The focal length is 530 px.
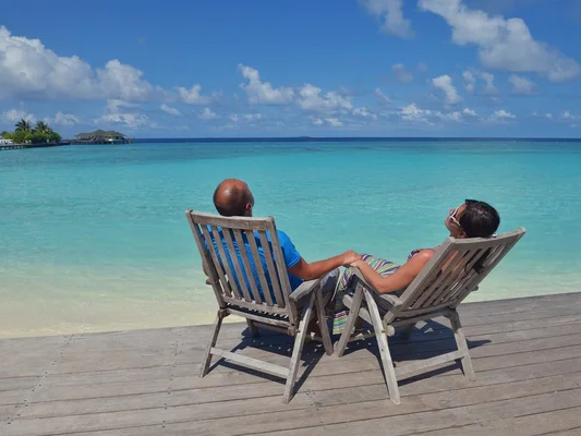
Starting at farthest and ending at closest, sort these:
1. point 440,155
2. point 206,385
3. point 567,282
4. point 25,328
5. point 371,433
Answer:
point 440,155 → point 567,282 → point 25,328 → point 206,385 → point 371,433

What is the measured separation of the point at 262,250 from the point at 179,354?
102 cm

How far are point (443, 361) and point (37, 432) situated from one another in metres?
2.15

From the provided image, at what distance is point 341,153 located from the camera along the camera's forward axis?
57.4 meters

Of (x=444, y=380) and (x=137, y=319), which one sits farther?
(x=137, y=319)

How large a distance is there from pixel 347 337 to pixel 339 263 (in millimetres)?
550

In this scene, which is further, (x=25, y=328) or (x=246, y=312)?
(x=25, y=328)

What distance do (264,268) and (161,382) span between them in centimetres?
88

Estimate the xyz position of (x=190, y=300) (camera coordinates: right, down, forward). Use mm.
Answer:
(-1184, 972, 6225)

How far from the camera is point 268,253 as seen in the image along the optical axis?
2707 millimetres

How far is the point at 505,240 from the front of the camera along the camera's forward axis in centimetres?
269

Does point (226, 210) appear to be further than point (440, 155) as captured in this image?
No

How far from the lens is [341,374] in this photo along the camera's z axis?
3069mm

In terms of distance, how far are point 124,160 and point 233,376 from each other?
4229 cm

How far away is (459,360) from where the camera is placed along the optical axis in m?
3.32

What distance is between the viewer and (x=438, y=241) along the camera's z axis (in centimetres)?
1051

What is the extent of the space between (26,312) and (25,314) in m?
0.07

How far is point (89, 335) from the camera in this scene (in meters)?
3.69

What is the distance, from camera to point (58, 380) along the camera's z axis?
2.99 m

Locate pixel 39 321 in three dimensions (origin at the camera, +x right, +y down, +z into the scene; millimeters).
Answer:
(-2656, 1092, 5587)

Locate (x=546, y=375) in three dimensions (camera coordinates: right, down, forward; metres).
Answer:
(1.49, 0.92, 3.07)

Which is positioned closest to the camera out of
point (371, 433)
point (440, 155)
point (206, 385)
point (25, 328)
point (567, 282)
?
point (371, 433)

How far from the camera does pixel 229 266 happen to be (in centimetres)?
292
